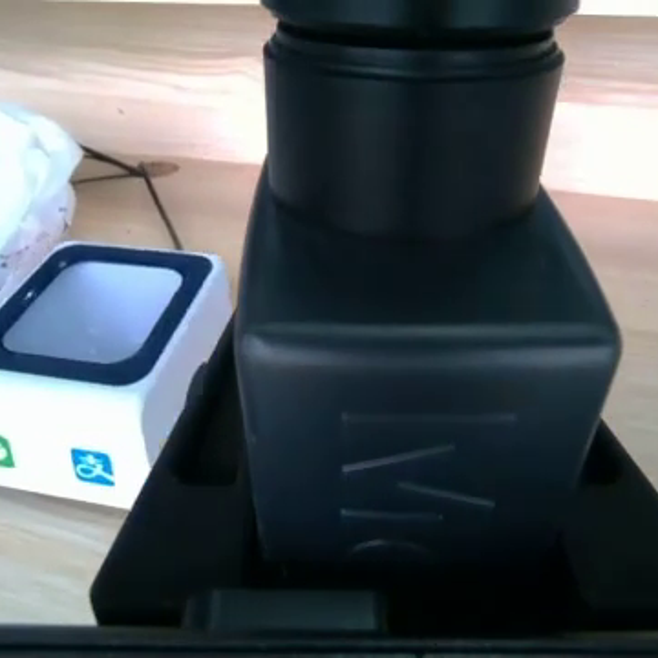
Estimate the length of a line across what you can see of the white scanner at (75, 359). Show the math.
Physical span ≈ 12.6 cm
Edge pixels: (8, 487), (133, 249)
Apparent span = √((133 - 8)² + (487 - 249)²) = 269 px
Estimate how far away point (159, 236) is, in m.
0.479
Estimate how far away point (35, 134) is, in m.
0.479
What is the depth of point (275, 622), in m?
0.059
